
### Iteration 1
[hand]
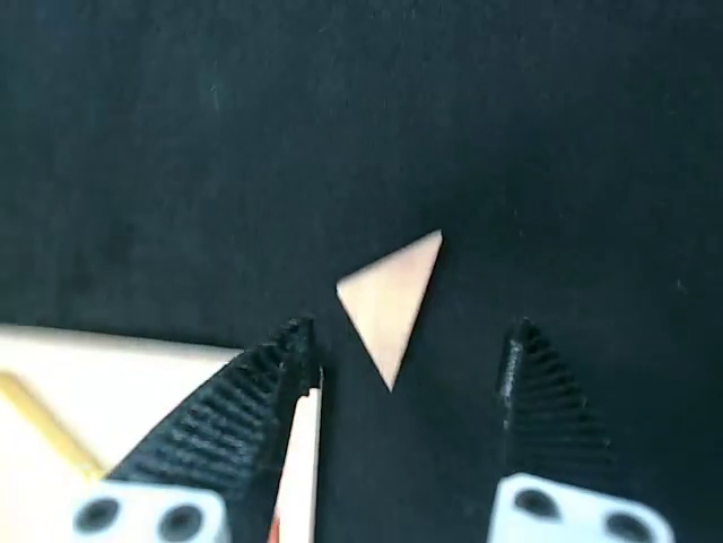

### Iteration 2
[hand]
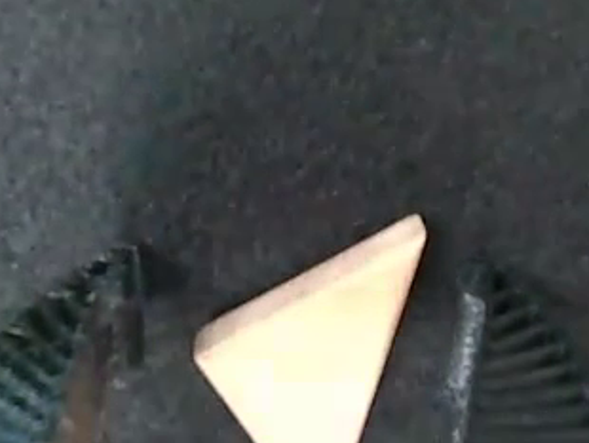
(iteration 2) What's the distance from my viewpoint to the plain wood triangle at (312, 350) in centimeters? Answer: 12.3
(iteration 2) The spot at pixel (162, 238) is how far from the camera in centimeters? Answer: 12.0
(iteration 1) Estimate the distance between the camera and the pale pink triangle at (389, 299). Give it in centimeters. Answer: 15.9
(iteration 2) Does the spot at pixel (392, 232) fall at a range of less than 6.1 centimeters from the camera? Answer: no
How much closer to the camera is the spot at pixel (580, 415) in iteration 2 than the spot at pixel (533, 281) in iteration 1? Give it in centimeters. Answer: 5.7
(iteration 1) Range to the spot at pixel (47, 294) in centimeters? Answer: 17.3
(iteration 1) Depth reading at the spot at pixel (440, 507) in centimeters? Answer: 17.4
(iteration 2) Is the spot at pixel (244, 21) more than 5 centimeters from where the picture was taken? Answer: yes
